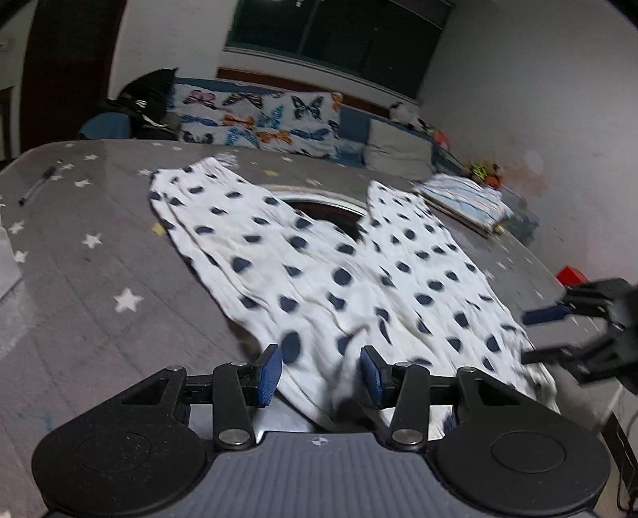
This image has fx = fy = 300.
Depth of the spot at column 483, row 118 from the viewer? Round it. Don't use digits.

one hundred ninety-four centimetres

Guess how far the red block at column 572, row 275 is from the lens. Round it. Don't use digits.

one hundred thirteen centimetres

What is the depth value of the spot at column 404, row 238? Round it. Don't use digits.

forty-one centimetres

Quick one: depth of the butterfly-print cushion at column 259, row 120? Round it. Don't use digits.

one hundred sixty-four centimetres

Can you tell how far the spot at column 292, row 370 is from the camera? Round it. Don't use digits.

eighteen centimetres

From the camera's viewpoint, is the spot at column 290, row 426 closer in than the spot at column 492, row 429?

no

